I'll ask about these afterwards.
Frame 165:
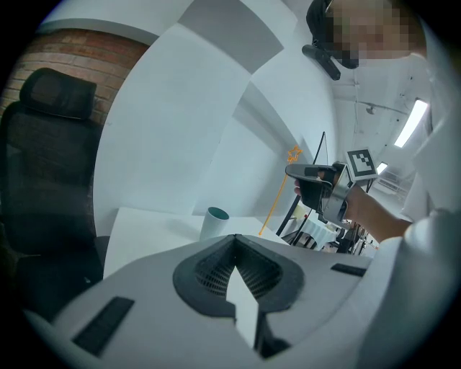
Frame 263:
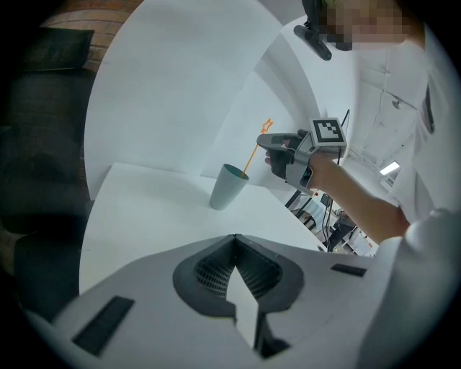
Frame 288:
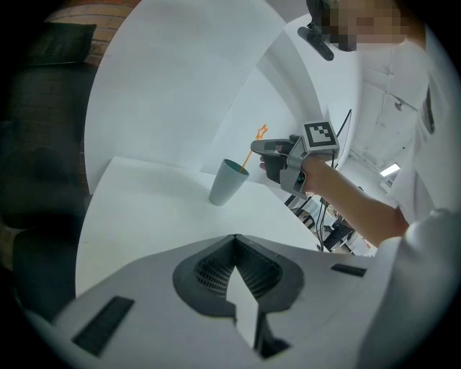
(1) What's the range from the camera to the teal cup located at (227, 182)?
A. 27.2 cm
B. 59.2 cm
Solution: A
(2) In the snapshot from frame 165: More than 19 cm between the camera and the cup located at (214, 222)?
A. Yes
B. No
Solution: A
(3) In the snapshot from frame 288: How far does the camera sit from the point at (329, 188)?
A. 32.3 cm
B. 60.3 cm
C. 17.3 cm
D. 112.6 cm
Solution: C
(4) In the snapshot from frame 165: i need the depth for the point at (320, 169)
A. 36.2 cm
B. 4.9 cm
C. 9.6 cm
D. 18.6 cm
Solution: D
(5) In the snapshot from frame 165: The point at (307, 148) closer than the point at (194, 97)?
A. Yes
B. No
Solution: B
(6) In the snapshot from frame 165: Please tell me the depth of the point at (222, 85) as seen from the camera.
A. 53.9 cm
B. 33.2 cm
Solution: B
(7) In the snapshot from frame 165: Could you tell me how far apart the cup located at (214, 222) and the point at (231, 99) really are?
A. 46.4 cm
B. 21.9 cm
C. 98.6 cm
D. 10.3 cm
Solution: A
